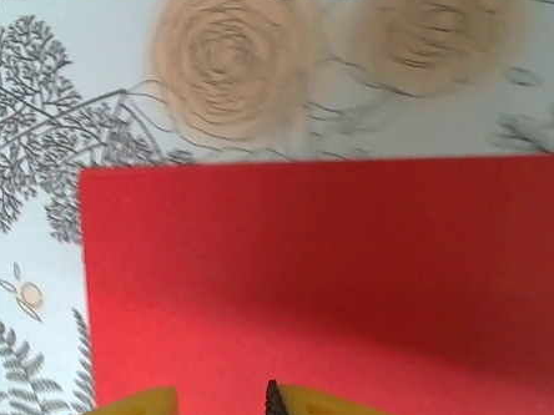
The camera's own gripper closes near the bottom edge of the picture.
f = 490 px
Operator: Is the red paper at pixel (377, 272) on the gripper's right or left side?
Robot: Right
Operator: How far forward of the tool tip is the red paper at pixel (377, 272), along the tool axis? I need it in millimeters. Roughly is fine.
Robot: 23 millimeters
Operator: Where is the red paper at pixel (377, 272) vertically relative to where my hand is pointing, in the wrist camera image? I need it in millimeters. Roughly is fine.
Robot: 16 millimeters up
